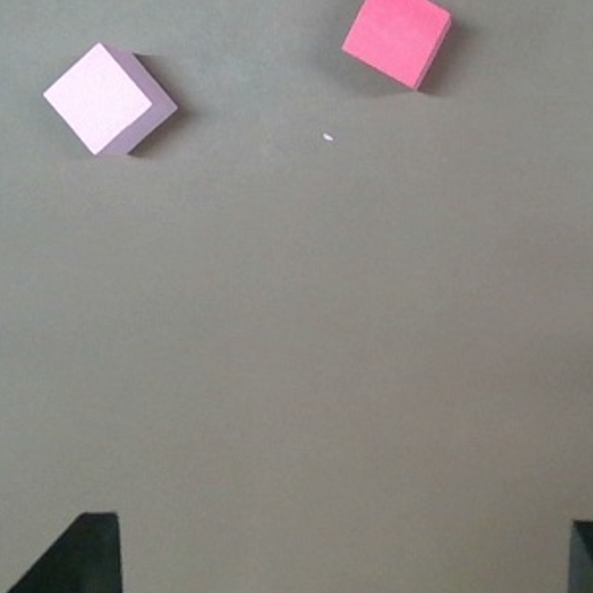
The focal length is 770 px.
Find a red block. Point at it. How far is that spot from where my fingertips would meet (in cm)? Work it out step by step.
Where the fingertips would meet: pixel (346, 559), depth ≈ 16.4 cm
Red block: pixel (396, 32), depth ≈ 55.4 cm
Ahead = object depth - fingertip depth = 55.4 - 16.4 = 39.0 cm
Right of the fingertips ≈ 1.2 cm
Down from the fingertips ≈ -23.5 cm
Distance = √(ahead² + right² + down²) = √(39.0² + 1.2² + (-23.5)²) = 45.5 cm
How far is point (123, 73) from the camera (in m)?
0.569
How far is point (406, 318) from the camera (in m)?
0.653
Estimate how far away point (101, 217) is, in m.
0.652
